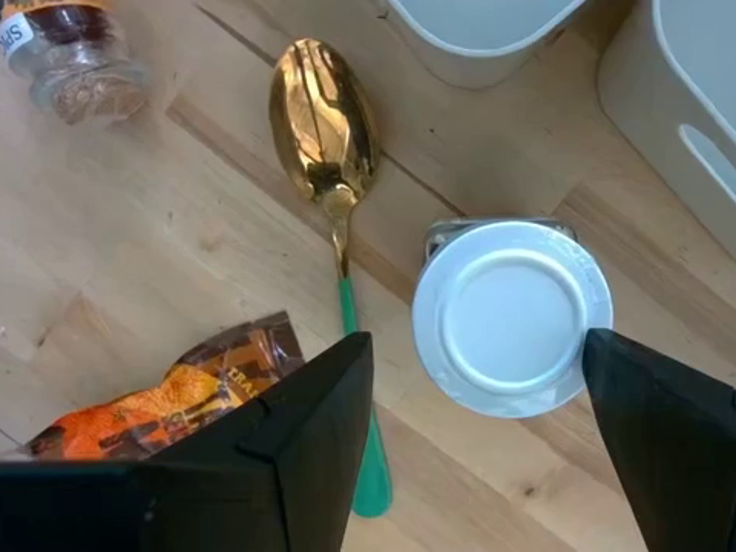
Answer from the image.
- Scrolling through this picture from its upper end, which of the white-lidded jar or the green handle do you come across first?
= the white-lidded jar
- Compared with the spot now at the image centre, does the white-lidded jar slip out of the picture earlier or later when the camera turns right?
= later
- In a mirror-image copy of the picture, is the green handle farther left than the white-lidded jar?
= no
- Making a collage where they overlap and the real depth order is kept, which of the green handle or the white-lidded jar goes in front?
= the white-lidded jar
